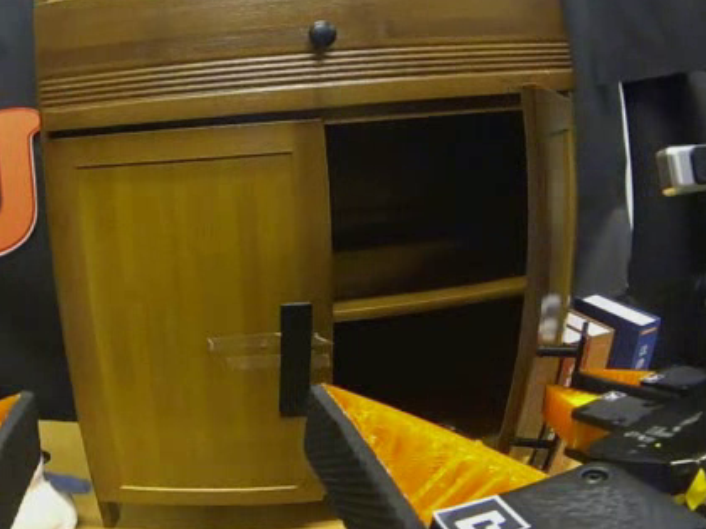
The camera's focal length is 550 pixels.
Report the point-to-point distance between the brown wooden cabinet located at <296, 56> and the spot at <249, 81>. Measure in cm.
5 cm

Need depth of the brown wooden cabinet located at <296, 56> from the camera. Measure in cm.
46 cm

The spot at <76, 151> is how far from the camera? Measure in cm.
44 cm

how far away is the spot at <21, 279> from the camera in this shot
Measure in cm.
84 cm

